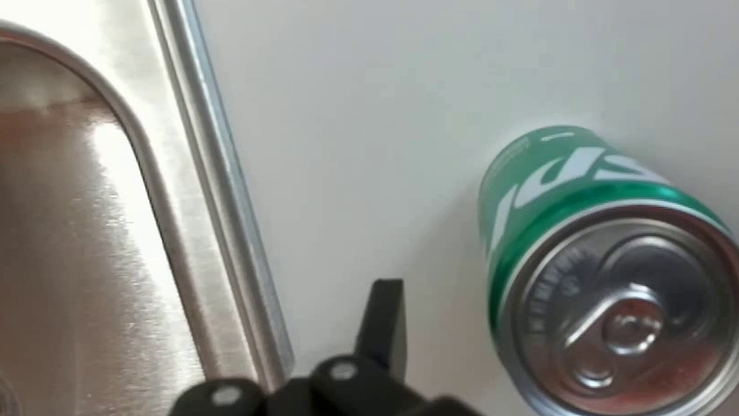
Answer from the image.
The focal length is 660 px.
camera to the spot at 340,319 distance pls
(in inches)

about 10.1 inches

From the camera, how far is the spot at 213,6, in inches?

about 9.2 inches

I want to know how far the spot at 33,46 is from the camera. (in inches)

about 9.5 inches

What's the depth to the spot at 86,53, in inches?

about 9.4 inches

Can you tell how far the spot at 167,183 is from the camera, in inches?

about 9.7 inches

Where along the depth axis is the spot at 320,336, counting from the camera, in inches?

about 10.2 inches

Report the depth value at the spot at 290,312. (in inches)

about 10.1 inches

